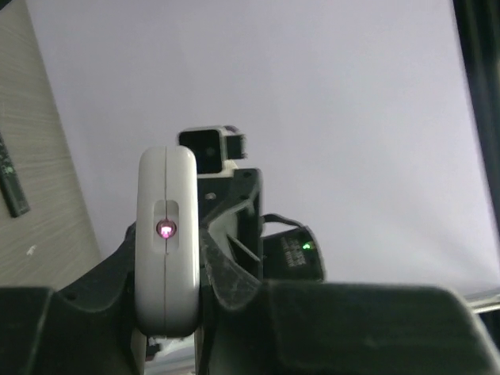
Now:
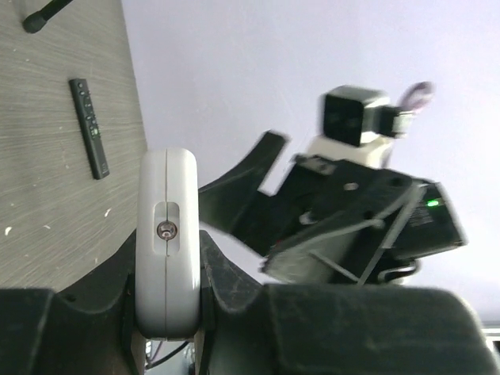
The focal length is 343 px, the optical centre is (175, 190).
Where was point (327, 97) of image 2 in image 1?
moved
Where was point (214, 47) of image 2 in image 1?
[132, 78]
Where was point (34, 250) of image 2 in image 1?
out of view
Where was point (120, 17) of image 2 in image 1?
[37, 57]
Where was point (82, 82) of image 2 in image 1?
out of view
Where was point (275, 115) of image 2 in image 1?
hidden
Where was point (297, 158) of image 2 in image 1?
hidden
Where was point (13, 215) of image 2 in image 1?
out of view
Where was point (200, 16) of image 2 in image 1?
[115, 51]
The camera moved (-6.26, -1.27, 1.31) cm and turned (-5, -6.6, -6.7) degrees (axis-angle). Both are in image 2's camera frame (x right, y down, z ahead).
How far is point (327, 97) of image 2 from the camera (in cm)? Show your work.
Match in image 1: it moved, so can't triangulate
Estimated depth ≈ 28.2 cm
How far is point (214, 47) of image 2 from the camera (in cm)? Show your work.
Match in image 1: (132, 78)
Lens distortion: small
Without the rotation = (132, 78) rotated by (5, 6.6, 6.7) degrees = (186, 43)
Parallax in x = 186 − 214 = -28 px
Pixels from centre = 186 − 175 = 11 px
Depth = (focal length × move right − pixels from centre × move ahead) / parallax = (343 × (-6.26) − 11 × 1.31) / (-28) = (-2147.18 − 14.41) / (-28) = -2161.59 / (-28) = 77.2 cm
